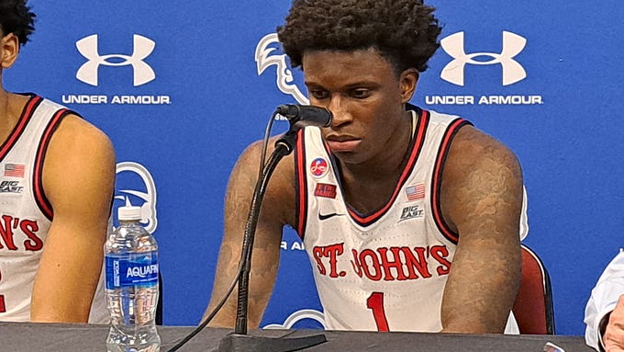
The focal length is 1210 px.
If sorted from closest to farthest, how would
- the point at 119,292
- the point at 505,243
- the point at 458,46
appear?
the point at 119,292
the point at 505,243
the point at 458,46

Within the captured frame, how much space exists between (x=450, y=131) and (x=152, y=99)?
1186mm

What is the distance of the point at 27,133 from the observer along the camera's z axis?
256 centimetres

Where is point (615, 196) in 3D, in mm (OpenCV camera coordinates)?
(764, 51, 2989)

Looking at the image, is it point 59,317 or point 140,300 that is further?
point 59,317

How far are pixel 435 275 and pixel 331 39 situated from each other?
0.51 m

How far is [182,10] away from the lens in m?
3.32

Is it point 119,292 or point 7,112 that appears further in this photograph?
point 7,112

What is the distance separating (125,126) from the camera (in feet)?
11.1

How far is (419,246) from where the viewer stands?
2373 mm

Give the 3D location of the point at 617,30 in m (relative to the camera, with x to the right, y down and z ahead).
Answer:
(0.76, -0.36, 2.96)

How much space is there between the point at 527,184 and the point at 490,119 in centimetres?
19

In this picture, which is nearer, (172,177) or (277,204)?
(277,204)

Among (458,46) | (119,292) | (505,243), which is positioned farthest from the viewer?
(458,46)

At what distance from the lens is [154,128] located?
336 centimetres

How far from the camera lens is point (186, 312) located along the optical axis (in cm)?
334

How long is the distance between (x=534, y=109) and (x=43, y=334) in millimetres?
1585

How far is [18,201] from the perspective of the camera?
2.52m

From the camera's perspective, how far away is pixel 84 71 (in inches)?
134

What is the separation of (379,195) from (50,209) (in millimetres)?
673

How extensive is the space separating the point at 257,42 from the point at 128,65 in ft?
1.25

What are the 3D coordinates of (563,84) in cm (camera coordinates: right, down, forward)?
(64, -23, 302)

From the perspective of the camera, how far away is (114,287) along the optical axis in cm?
166
